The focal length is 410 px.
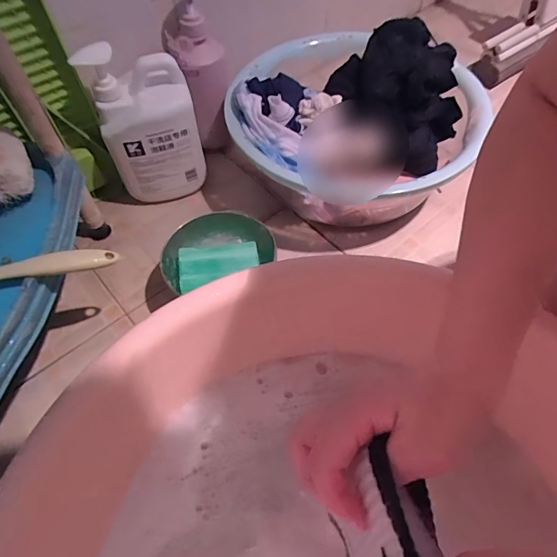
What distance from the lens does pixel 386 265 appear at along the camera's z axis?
1.333ft

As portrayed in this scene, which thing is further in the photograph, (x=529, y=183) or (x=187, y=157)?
(x=187, y=157)

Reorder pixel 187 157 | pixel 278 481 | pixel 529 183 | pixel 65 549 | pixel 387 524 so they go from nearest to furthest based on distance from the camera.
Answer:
1. pixel 387 524
2. pixel 529 183
3. pixel 65 549
4. pixel 278 481
5. pixel 187 157

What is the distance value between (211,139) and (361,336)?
469 millimetres

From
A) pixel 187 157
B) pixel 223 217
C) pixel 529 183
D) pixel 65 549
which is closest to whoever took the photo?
pixel 529 183

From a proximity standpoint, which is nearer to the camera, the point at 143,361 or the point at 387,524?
the point at 387,524

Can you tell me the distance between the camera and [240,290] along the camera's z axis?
389mm

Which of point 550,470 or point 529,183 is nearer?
point 529,183

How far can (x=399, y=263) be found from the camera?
40.5 centimetres

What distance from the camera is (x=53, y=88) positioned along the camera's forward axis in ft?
1.819

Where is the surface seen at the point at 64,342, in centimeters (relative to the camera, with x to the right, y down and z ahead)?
(-29.1, 8.7, 55.6)

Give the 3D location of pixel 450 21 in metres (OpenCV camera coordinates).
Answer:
(0.413, -0.619, 0.985)

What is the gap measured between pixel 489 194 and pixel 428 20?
953 millimetres

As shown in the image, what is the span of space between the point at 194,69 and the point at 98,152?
0.201 metres

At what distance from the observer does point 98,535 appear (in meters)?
0.347

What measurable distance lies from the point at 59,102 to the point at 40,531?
0.525 metres

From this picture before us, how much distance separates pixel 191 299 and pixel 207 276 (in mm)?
160

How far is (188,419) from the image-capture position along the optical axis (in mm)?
429

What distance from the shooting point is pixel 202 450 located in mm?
413

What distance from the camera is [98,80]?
54.8 centimetres

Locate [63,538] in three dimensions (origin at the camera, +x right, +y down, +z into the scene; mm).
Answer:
(-171, 206, 324)

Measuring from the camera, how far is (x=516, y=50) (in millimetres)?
787

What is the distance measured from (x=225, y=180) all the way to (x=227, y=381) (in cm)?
40.2
